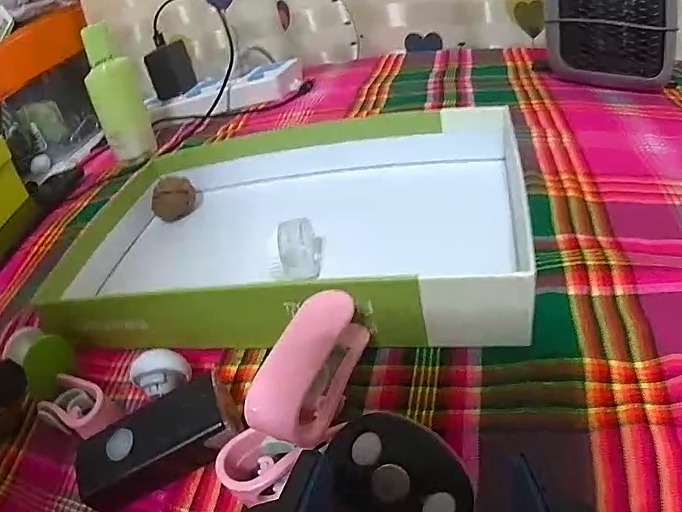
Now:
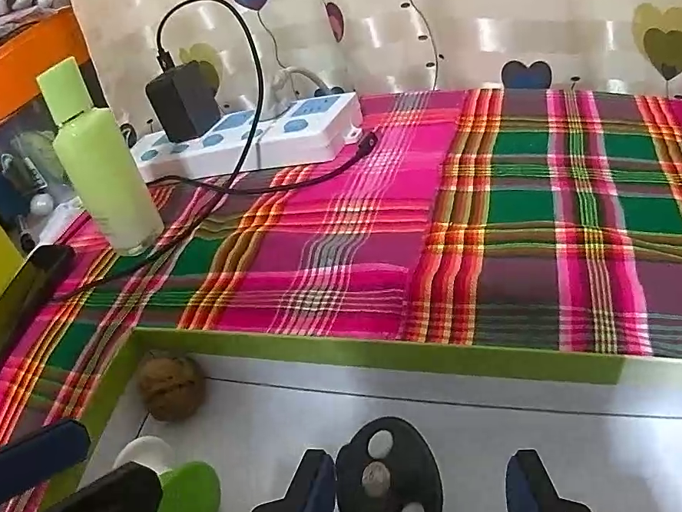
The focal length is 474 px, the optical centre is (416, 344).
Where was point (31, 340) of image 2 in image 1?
[48, 223]
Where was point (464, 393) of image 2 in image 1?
[357, 154]
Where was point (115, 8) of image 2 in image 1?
[113, 7]
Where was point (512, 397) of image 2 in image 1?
[385, 151]
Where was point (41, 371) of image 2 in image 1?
[60, 232]
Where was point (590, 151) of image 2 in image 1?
[459, 75]
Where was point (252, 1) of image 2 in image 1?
[220, 3]
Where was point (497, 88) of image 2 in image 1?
[401, 53]
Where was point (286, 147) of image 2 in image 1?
[249, 90]
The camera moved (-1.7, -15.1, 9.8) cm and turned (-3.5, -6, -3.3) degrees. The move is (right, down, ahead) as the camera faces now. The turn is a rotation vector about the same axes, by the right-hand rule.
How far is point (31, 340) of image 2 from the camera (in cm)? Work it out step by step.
In image 1: (48, 223)
Lens distortion: too large to triangulate
Depth by eye ≈ 26.4 cm
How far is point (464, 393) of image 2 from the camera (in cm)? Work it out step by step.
In image 1: (357, 154)
Lens distortion: too large to triangulate
Depth by eye ≈ 16.7 cm
